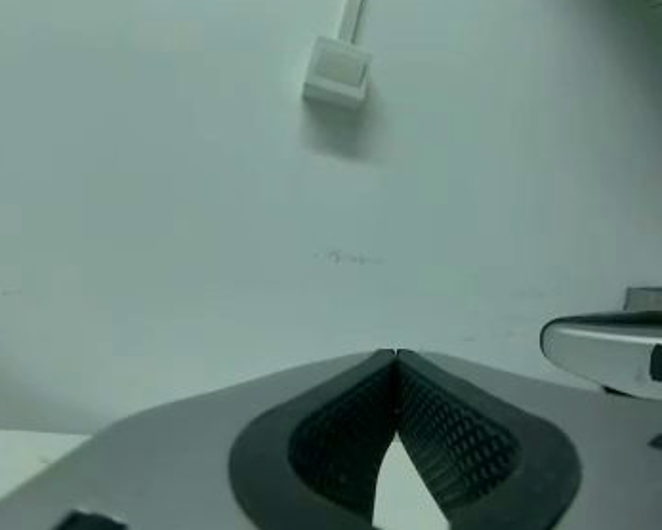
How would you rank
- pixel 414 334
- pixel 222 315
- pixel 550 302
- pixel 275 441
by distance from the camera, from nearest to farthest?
pixel 275 441, pixel 222 315, pixel 414 334, pixel 550 302

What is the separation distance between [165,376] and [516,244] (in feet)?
2.049

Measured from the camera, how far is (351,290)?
0.434 m

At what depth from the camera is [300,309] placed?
16.66 inches

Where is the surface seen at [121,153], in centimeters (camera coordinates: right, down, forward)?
(-27.6, -12.9, 32.4)

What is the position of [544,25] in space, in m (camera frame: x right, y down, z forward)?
(0.464, -0.526, 0.387)

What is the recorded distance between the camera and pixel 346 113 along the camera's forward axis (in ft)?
1.226

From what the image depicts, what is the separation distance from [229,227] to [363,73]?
0.897ft

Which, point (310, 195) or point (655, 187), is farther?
point (655, 187)

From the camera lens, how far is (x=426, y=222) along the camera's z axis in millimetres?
434

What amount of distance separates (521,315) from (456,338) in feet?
0.532

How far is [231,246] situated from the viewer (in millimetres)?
384

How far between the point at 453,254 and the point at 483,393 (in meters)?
0.415

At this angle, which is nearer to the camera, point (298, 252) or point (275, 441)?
point (275, 441)

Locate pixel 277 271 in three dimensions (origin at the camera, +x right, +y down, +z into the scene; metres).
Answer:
(-0.073, 0.010, 0.405)

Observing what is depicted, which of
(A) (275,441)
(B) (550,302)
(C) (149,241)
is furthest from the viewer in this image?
(B) (550,302)

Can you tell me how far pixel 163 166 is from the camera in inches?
13.43

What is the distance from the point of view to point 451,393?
79mm

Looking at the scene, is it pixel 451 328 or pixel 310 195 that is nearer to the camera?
pixel 310 195

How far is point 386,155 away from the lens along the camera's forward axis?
0.398 metres

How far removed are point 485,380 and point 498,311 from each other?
1.626 ft

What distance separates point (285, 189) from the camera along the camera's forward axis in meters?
0.382
